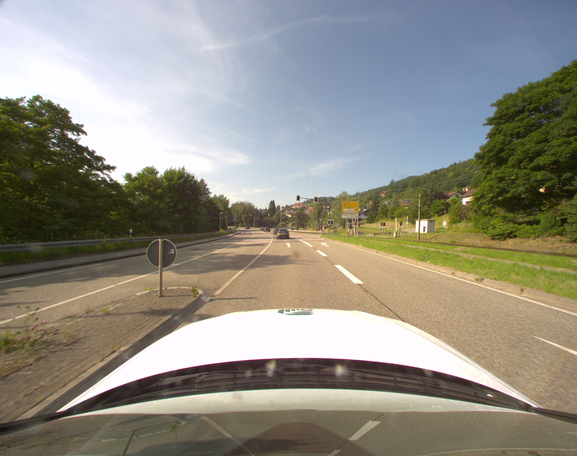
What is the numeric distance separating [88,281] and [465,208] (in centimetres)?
6465

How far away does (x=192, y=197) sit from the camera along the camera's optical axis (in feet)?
102

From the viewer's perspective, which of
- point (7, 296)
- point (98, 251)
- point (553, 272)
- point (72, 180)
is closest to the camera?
point (7, 296)

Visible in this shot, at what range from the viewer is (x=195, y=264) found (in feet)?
30.2

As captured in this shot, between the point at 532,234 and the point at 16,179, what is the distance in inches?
1788

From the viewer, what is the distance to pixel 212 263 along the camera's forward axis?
30.9 ft

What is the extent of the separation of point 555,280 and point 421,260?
3950 mm

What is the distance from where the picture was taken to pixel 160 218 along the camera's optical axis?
2504cm

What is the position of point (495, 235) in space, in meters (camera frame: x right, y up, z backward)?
(24.84, -1.05, -26.39)

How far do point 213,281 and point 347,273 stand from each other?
4179 mm

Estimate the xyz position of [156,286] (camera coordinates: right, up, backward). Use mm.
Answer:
(-3384, -1466, -5381)

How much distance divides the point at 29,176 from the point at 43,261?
35.9ft

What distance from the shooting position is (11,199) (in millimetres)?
13654

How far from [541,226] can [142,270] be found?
116ft

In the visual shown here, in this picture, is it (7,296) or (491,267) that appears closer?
(7,296)

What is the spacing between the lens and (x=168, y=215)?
30.7 metres

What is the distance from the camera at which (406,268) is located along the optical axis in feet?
26.0

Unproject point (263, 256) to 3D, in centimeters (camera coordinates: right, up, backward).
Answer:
(-159, -159, -1174)

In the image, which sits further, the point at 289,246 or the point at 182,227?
the point at 182,227

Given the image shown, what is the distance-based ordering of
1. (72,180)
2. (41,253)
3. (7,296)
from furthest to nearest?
1. (72,180)
2. (41,253)
3. (7,296)

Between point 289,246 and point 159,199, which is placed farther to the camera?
point 159,199

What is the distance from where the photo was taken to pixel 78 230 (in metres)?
16.0

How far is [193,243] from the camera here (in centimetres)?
2138
